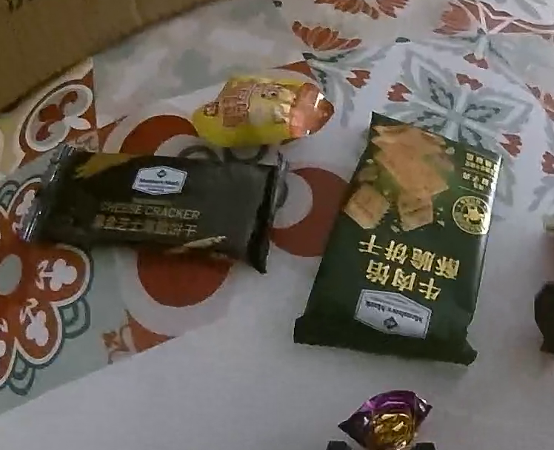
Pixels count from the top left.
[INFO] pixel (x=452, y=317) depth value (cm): 11.9
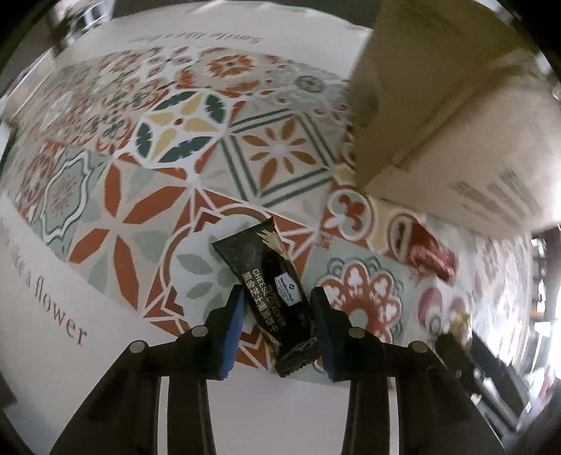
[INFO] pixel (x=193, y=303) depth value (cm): 12.1
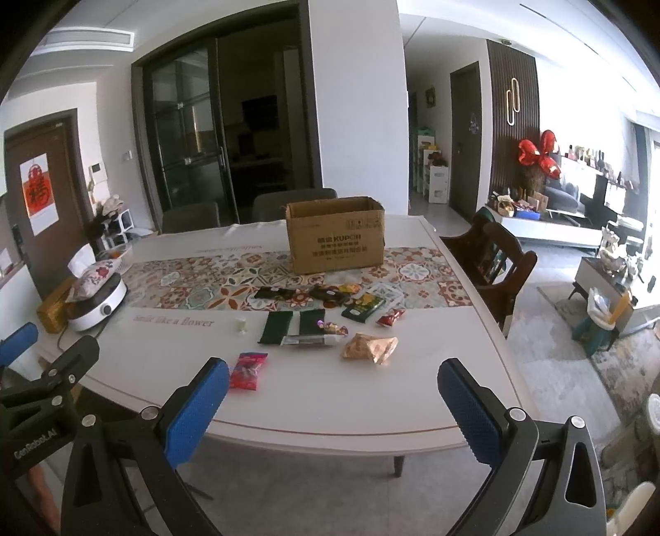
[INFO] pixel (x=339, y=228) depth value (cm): 58.1
